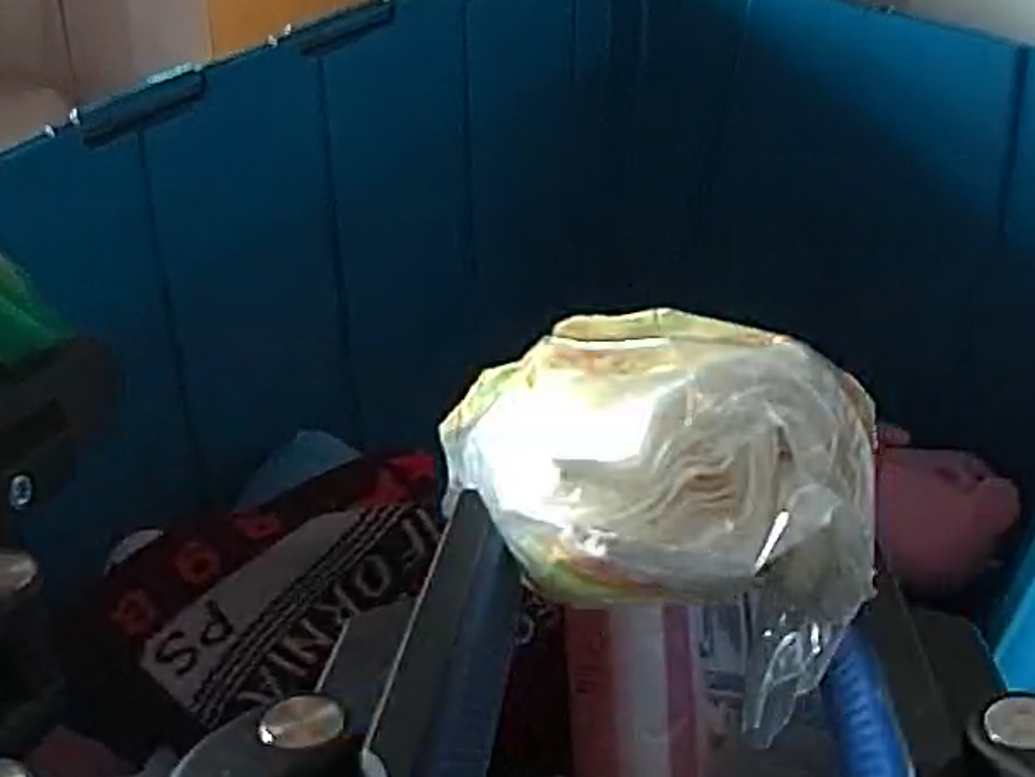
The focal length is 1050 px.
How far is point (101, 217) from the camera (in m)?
0.383
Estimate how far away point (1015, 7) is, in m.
0.650
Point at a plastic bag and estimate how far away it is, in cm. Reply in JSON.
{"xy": [656, 455], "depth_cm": 10.3}
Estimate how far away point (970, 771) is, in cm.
7.3
